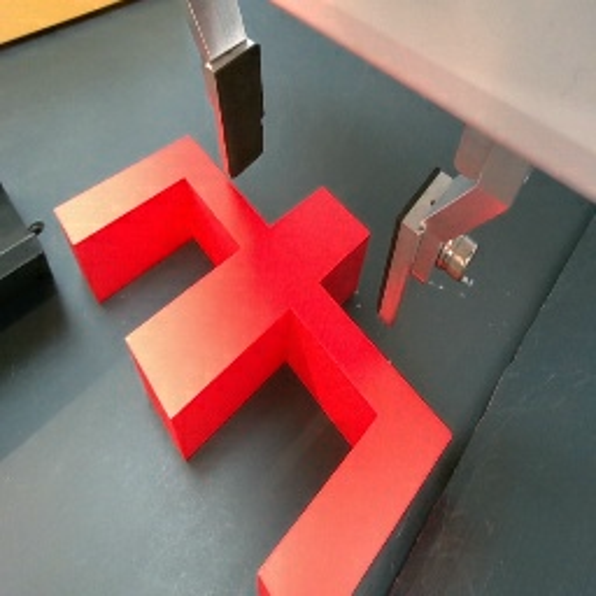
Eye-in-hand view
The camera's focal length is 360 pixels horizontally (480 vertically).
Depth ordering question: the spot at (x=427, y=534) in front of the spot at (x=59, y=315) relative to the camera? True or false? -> true
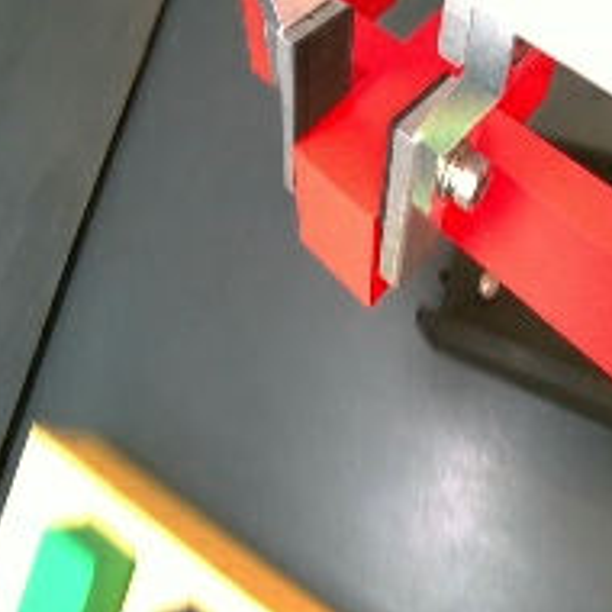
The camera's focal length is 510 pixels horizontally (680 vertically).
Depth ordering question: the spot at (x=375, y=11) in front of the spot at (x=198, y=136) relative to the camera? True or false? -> true
